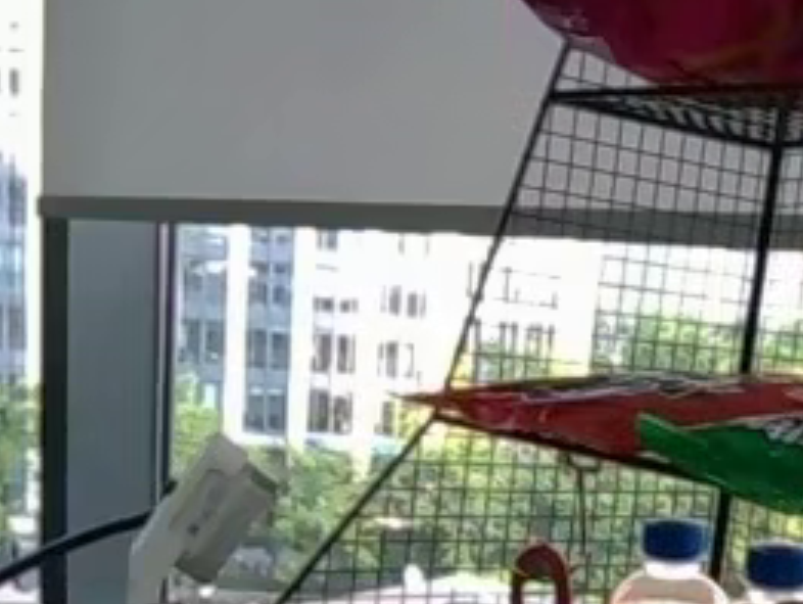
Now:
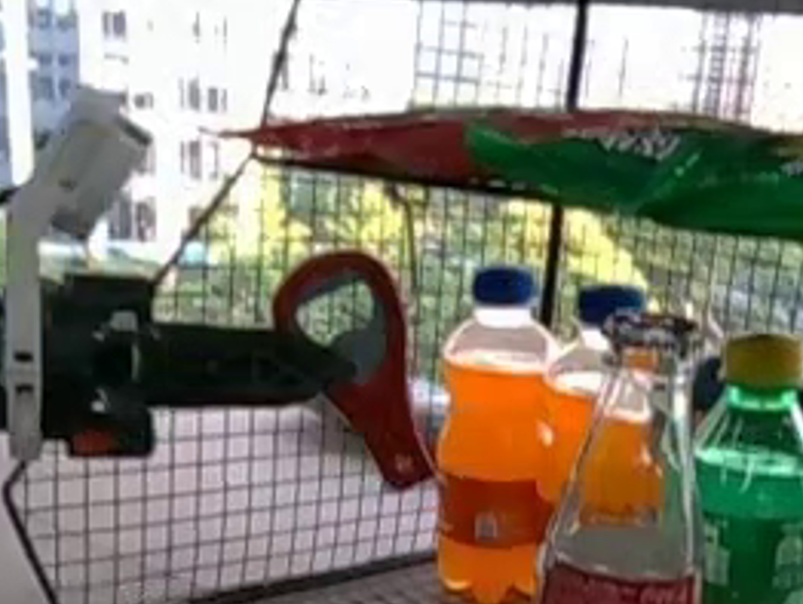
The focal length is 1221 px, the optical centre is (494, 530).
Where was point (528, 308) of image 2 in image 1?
[697, 562]
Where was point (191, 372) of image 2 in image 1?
moved
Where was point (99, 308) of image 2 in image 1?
moved
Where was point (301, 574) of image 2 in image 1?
out of view
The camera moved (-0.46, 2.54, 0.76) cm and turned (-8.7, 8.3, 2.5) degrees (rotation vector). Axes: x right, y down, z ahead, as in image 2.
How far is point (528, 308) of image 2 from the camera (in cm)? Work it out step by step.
Same point in image 1: (697, 562)
Lens distortion: small
With the camera's turn undone = (697, 562) rotated by (8.7, -8.3, -2.5) degrees = (516, 371)
Disparity in y = 371 - 308 = 63 px
Pixels from centre = 371 - 530 = -159 px
Depth = (focal length * move down - pixels from centre * move ahead) / disparity = (1221 * 2.54 - (-159) * 0.76) / 63 = (3101.34 - (-120.84)) / 63 = 3222.18 / 63 = 51.1 cm
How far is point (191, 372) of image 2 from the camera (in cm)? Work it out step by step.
Same point in image 1: it moved, so can't triangulate
Depth ~ 40.1 cm
